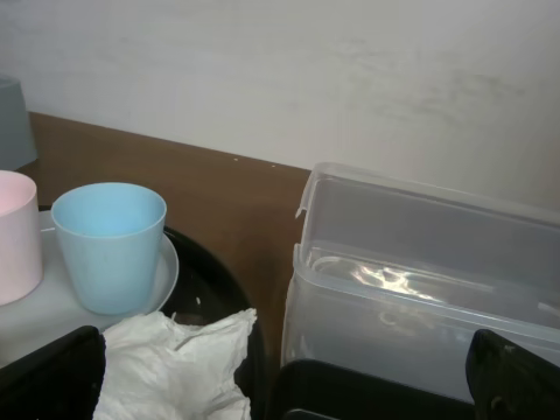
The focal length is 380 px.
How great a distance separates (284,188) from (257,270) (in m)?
0.197

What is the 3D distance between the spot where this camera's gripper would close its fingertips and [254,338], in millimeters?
207

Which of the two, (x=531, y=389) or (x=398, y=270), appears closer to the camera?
(x=531, y=389)

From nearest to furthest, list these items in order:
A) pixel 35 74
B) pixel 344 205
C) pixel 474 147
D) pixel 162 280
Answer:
pixel 162 280, pixel 344 205, pixel 474 147, pixel 35 74

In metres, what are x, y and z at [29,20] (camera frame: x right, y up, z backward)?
(-0.388, 0.294, -0.585)

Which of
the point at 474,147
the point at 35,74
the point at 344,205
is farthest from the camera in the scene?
the point at 35,74

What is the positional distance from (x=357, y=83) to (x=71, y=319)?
463mm

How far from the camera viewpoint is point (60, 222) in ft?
0.848

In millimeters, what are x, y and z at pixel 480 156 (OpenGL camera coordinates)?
(305, 81, -571)

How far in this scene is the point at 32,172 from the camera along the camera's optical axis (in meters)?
0.484

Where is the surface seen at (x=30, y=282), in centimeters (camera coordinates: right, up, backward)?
(-19.6, -5.8, -29.8)

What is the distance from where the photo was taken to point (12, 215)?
0.250 meters

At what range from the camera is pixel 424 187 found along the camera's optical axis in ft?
1.268

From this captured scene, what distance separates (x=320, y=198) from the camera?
15.27 inches

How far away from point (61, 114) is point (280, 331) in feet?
1.875

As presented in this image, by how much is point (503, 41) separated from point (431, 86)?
0.336ft

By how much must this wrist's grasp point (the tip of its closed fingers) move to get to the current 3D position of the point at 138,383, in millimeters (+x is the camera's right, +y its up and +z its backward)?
(-76, -57, -105)

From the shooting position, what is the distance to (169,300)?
1.072ft

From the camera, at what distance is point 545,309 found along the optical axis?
394 mm

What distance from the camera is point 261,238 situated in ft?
1.433

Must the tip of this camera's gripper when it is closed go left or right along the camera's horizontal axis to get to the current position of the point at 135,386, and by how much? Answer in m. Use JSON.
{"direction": "left", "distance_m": 0.076}

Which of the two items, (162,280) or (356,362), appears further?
(162,280)

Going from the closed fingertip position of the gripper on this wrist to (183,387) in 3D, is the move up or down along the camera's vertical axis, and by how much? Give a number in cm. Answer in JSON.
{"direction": "down", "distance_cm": 6.5}

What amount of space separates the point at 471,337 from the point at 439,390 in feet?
0.188

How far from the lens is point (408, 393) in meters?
0.240

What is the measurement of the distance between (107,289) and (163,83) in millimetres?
420
